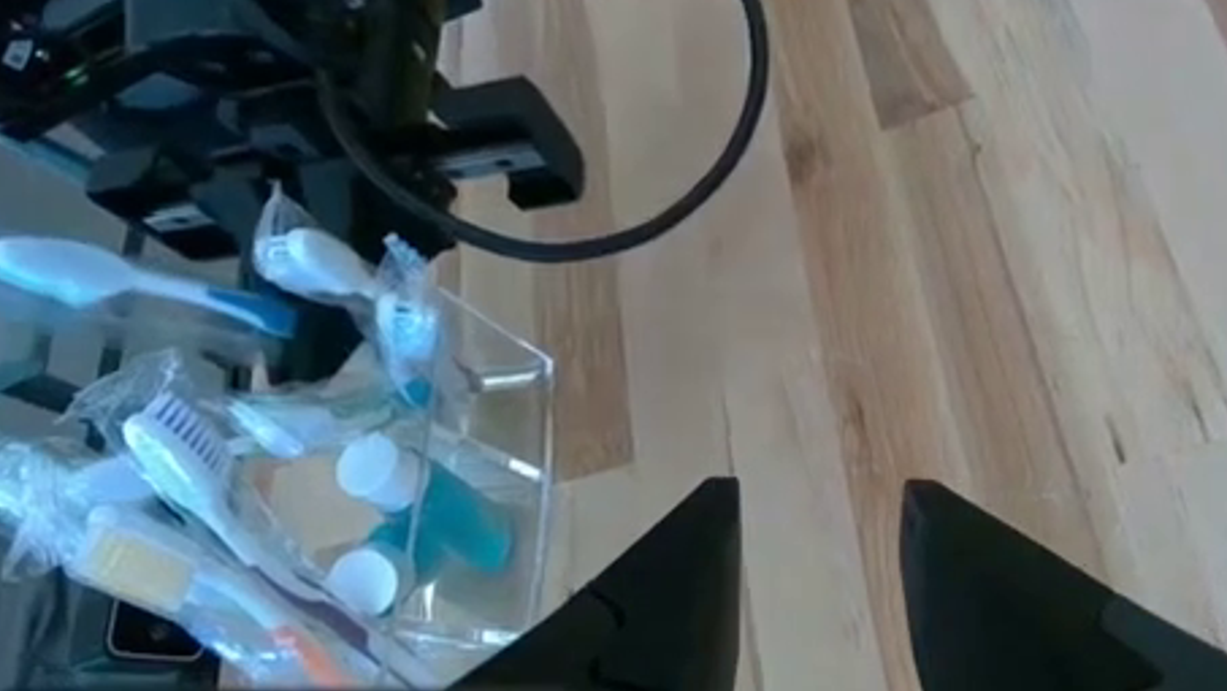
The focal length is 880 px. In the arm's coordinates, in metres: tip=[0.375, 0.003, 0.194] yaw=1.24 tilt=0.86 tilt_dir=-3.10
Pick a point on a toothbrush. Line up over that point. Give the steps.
Toothbrush: at (77, 275)
Spot straight below the gripper: (1017, 664)
Gap right in the image ≈ -0.205 m
Gap up in the image ≈ 0.087 m
Image right, in the arm's axes = (cos(yaw), sin(yaw)) = (cos(1.24), sin(1.24)) = (0.325, 0.946)
Image up, in the arm's axes = (-sin(yaw), cos(yaw)) = (-0.946, 0.325)
Move = gap right × image right + gap up × image up = -0.205 × (0.325, 0.946) + 0.087 × (-0.946, 0.325) = (-0.149, -0.166) m
Goal = tip + move = (0.375, 0.003) + (-0.149, -0.166) = (0.226, -0.163) m
Distance to move = √((-0.149)² + (-0.166)²) = 0.223 m
Already lined up (within 0.02 m)? 0.223 ≥ 0.02, so no
